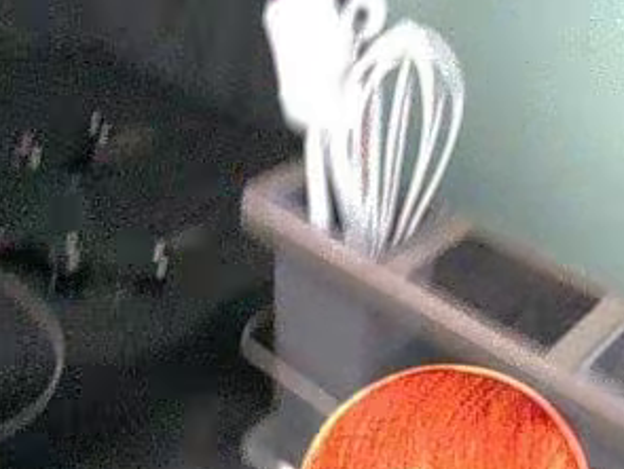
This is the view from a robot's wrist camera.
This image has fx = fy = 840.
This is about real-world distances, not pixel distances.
Question: Please determine how far apart pixel (341, 66) and pixel (195, 330) are. Tell me briefly.
Answer: Roughly 0.255 m.

Question: Depth reading at pixel (548, 391)? Answer in a sentence.
Answer: Its depth is about 0.272 m.

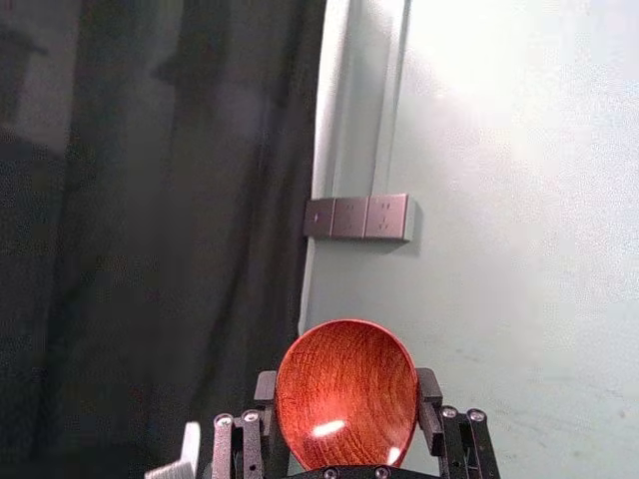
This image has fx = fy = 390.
Question: Please determine how far apart pixel (556, 180) and pixel (575, 119) are. Tell me briefly.
Answer: Roughly 0.101 m.

Question: Depth reading at pixel (477, 190)? Answer in a sentence.
Answer: Its depth is about 0.710 m.

